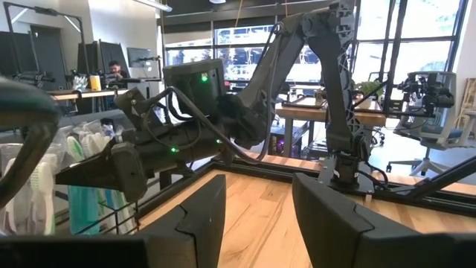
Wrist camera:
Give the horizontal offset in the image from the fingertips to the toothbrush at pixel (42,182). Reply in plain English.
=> Something like 219 millimetres to the left.
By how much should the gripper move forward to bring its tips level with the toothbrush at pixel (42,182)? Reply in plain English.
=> 123 millimetres from the fingertips.
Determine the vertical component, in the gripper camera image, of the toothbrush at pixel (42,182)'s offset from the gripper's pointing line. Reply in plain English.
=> Offset is 76 millimetres down.
